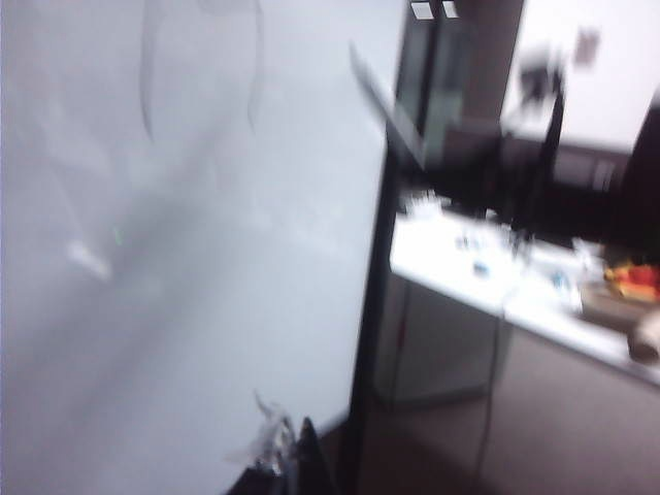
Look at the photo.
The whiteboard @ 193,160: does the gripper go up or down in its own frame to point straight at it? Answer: You'd move down.
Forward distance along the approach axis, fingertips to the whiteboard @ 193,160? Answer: The whiteboard @ 193,160 is 325 millimetres ahead.
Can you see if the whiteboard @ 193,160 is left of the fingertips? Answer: yep
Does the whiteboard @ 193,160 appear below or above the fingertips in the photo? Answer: The whiteboard @ 193,160 appears above the fingertips in the photo.
